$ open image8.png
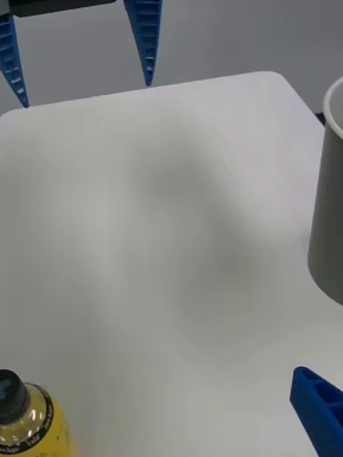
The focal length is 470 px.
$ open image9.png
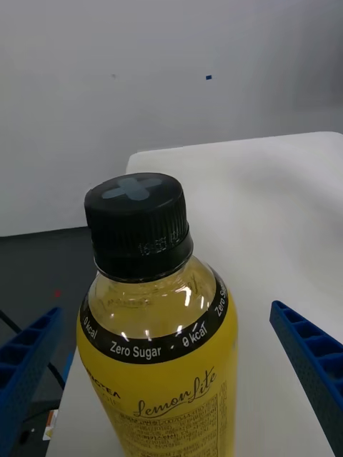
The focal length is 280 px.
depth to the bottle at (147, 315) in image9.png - 8.5cm
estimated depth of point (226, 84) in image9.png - 148.4cm
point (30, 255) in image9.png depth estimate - 172.5cm
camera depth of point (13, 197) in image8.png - 75.0cm
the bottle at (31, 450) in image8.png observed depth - 30.8cm
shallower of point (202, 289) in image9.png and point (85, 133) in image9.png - point (202, 289) in image9.png
